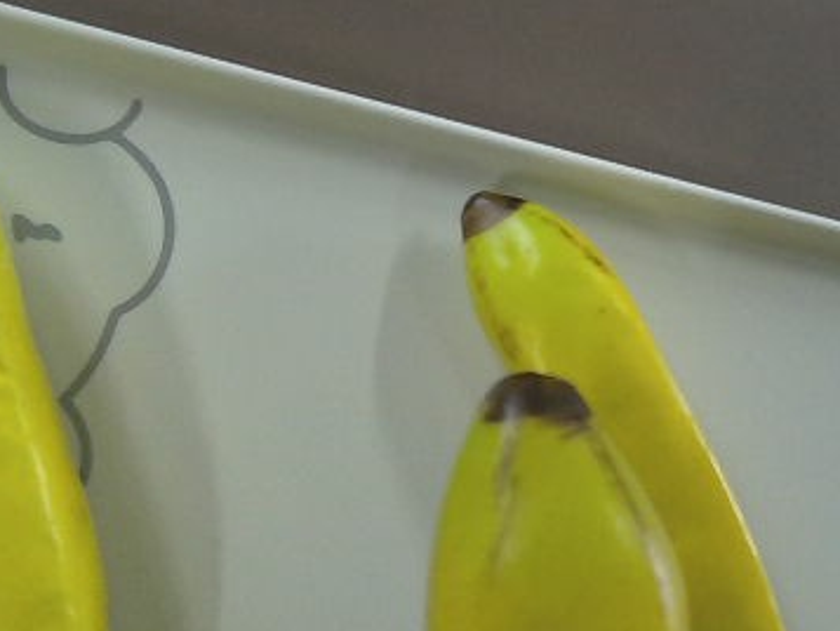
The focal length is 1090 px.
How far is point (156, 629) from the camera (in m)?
0.23
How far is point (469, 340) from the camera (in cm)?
25.6
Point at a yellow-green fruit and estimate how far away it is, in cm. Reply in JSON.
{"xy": [556, 599], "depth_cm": 13.8}
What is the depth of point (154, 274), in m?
0.24
